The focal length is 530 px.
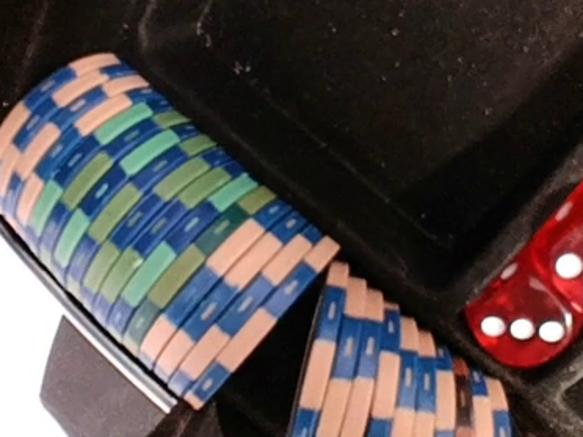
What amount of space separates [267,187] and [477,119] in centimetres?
3.7

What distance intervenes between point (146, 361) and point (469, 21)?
0.07 m

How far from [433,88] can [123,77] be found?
5.3 cm

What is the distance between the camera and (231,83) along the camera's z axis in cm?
9.7

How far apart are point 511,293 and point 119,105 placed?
0.229 ft

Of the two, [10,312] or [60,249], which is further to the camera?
[10,312]

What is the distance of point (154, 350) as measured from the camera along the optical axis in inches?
3.14

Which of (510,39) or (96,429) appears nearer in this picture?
(510,39)

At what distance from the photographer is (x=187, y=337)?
7.7 cm

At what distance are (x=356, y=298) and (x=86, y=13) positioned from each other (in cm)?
6.2

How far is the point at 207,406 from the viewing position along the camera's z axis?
3.64 inches

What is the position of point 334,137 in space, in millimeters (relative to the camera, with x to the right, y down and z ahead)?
(8, -15, 97)

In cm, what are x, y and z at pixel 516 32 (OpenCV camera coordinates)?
(3.5, -2.9, 7.5)

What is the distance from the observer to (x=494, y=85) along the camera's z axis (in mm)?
80

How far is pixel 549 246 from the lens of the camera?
73 millimetres

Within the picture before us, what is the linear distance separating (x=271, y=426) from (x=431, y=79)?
2.74 inches

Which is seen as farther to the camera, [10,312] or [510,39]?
[10,312]

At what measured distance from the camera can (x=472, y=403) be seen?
0.08m

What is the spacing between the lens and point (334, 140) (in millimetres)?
97

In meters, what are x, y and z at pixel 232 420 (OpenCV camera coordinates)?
(-0.012, 0.039, 0.098)

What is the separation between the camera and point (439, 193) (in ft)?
0.30
